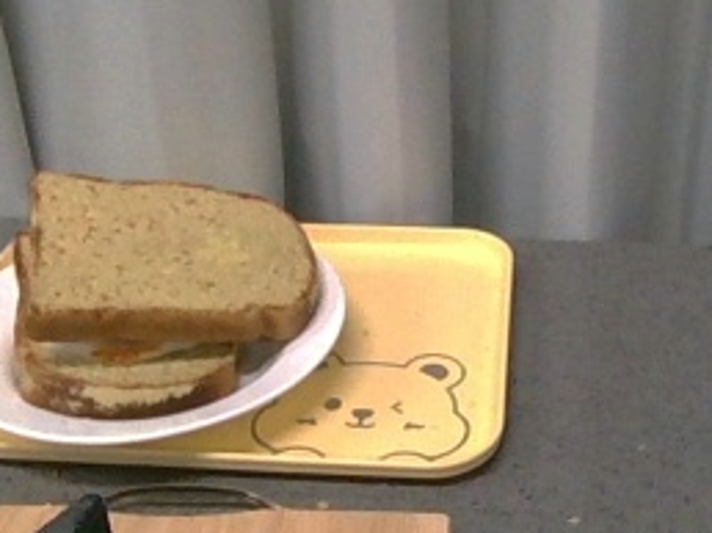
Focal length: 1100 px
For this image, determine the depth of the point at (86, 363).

53.3 cm.

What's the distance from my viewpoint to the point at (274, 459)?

52.2 cm.

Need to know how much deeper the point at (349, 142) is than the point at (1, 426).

20.2 cm.

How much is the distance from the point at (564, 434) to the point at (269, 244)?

17.4 cm.

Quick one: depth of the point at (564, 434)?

53.7 cm.

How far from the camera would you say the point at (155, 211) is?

55.8 cm.

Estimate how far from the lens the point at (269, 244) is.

55.4 cm.

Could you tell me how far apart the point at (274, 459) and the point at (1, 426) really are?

12.3 cm.

